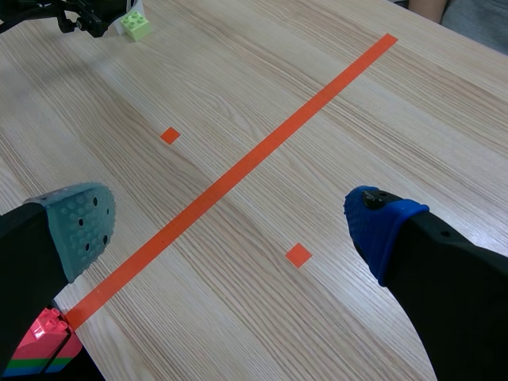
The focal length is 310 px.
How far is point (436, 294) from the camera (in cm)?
7.6
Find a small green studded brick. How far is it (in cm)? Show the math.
Position in the image: (136, 25)
Opposite edges: (127, 34), (144, 17)
Size in the image = sqrt((144 - 127)^2 + (34 - 17)^2) = 24 px
True size ≈ 3.6 cm
Distance from the camera = focal length * true size / size in the image = 310 * 3.6 / 24 = 46.5 cm
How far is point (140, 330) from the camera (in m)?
0.297
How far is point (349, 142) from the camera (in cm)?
37.2
